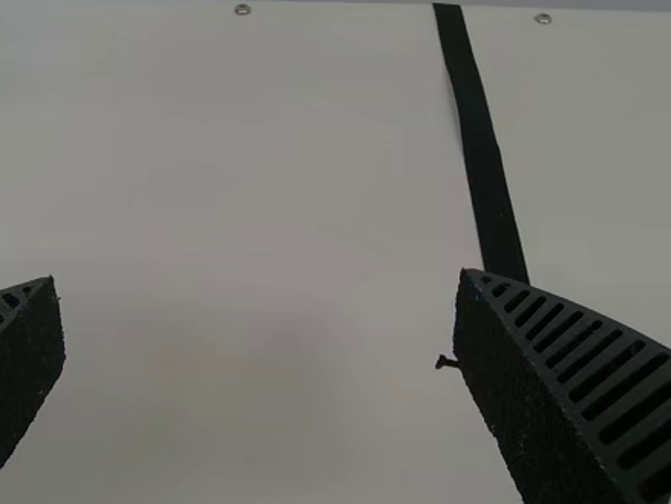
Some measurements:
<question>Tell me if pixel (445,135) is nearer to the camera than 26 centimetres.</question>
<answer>no</answer>
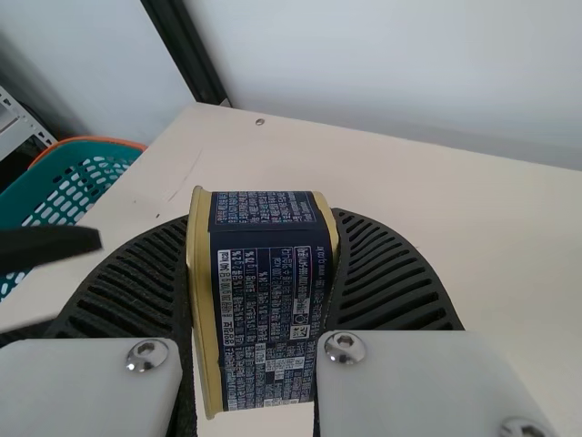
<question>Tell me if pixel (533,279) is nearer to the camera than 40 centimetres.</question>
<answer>yes</answer>
